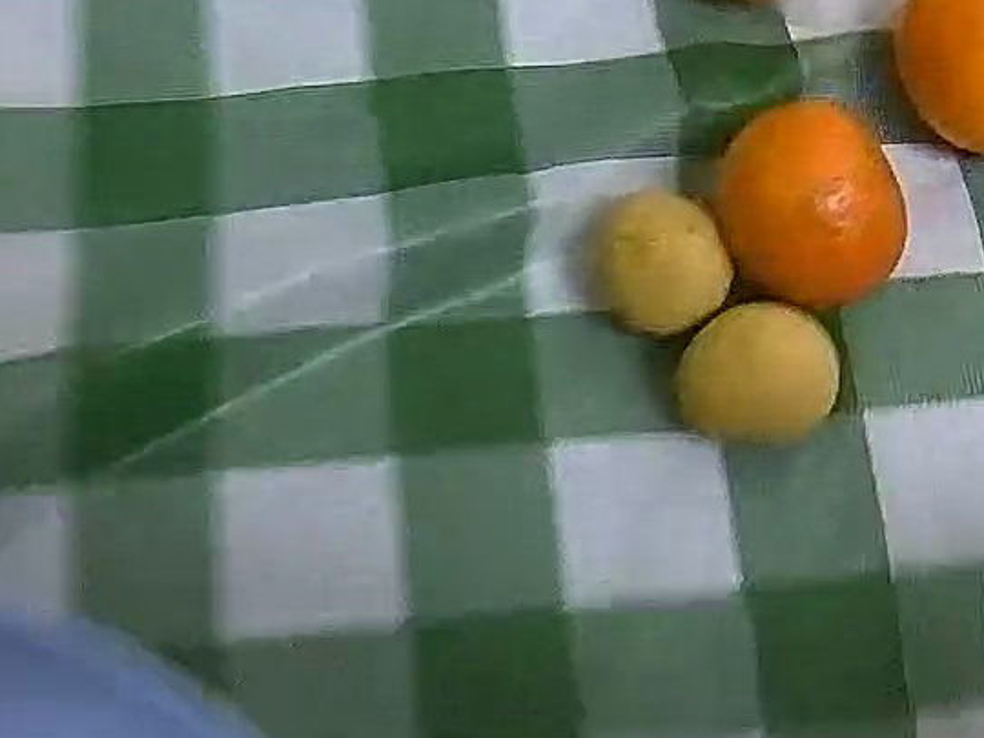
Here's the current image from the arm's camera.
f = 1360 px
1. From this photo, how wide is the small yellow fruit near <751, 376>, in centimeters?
2.9
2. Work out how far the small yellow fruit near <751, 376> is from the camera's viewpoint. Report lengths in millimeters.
235
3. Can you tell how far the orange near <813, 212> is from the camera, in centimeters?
23.4
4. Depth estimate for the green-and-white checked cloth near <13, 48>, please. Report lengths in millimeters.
264
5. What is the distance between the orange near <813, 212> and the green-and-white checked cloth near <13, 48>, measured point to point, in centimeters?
16.4
